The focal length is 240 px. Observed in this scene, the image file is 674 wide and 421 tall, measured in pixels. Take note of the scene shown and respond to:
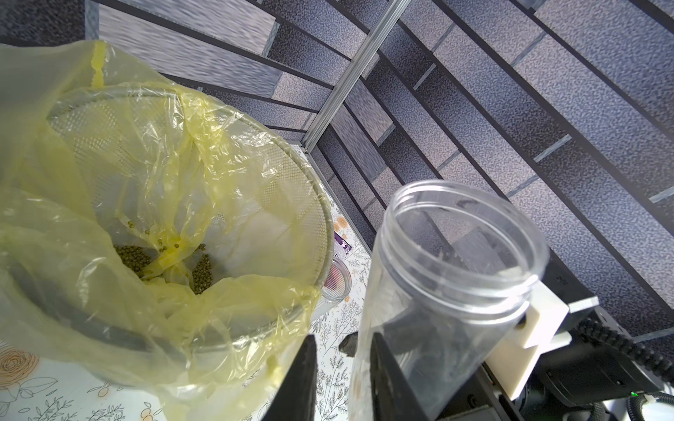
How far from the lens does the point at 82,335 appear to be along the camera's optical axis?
0.362 feet

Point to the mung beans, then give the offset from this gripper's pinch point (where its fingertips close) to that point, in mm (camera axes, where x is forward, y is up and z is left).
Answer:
(131, 255), offset (189, -1, 251)

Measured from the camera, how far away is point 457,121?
600 mm

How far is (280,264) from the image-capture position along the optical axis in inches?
11.46

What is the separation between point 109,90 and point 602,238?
30.69 inches

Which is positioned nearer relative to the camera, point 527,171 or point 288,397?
point 288,397

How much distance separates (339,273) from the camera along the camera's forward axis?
43.2 centimetres

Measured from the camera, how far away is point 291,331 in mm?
173

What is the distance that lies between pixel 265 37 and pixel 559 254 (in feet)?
2.59

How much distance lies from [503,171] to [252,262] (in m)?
0.57

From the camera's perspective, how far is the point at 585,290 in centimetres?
13.1

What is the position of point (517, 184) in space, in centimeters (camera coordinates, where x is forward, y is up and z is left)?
(54.5, 5.4, -40.7)

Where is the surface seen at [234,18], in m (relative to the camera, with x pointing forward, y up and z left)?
(0.463, 0.350, 0.208)

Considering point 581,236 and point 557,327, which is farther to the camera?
point 581,236

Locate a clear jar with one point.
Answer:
(456, 273)

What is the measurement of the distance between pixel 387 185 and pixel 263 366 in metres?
0.64

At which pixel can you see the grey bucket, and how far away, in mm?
(315, 189), 288 mm

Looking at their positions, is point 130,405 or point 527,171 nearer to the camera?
point 130,405

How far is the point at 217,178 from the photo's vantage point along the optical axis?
0.28 m

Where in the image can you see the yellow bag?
(54,219)

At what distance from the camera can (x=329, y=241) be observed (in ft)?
0.83
